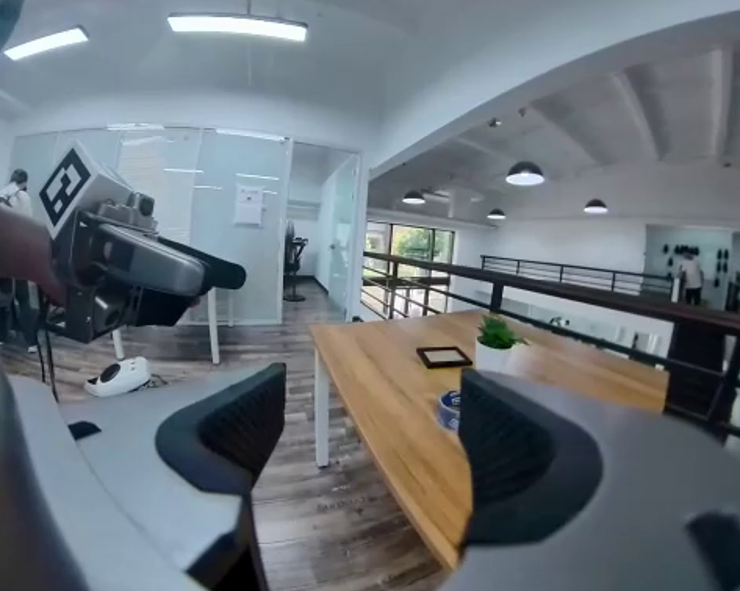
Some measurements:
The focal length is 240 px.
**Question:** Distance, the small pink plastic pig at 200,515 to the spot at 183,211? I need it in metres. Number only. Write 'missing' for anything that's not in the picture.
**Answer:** missing

**Question:** Which one is closer to the lens, the tape or the spot at 465,258, in this image? Write 'missing' for anything that's not in the picture.
**Answer:** tape

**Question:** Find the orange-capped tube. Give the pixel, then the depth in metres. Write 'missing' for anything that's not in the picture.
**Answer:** missing

**Question:** 4 metres — is the spot at 177,207 closer than that to the camera?
**Answer:** Yep

